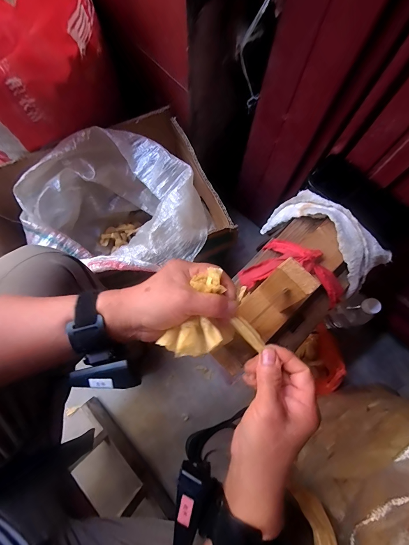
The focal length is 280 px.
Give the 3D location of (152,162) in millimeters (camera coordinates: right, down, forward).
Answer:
(-98, -206, 534)

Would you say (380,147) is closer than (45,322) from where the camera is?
No

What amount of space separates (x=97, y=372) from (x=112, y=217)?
48.1 cm

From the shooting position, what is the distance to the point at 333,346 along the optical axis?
0.666 meters

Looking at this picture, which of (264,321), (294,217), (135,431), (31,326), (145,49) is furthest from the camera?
(135,431)

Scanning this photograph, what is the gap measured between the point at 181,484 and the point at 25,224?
1.702ft

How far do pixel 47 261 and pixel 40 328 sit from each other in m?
0.103

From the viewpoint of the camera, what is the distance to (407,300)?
62.5 cm

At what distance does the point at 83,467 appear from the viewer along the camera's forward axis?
2.053ft

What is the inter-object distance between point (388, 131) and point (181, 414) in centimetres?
67.8

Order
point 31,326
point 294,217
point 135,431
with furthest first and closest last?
point 135,431
point 294,217
point 31,326

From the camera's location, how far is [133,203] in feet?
2.068

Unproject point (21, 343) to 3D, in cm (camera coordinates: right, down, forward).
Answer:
(-16.9, 6.6, 25.8)

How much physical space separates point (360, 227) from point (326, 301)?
4.58 inches

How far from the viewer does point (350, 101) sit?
0.389 metres

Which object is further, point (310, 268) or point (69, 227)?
point (69, 227)

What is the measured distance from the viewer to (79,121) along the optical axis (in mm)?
542

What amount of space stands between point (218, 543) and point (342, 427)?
339 millimetres

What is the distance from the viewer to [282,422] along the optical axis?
0.797 feet

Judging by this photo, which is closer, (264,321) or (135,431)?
(264,321)

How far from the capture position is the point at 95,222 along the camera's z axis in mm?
677

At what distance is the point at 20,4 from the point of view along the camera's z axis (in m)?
0.352

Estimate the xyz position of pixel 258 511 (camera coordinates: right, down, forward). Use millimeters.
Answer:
(45, 199, 231)
